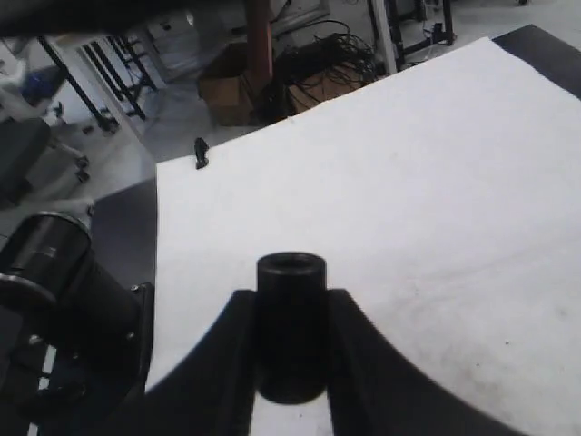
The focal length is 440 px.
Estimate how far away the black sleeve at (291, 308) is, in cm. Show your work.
True size ≈ 3.5 cm
Edge pixels: (291, 252), (291, 404)
Size in pixels = 404 - 252 = 152 px
Distance = focal length × true size / size in pixels = 440 × 3.5 / 152 = 10.1 cm
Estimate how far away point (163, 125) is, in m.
2.58
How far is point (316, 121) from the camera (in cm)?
72.7
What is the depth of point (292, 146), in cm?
69.8
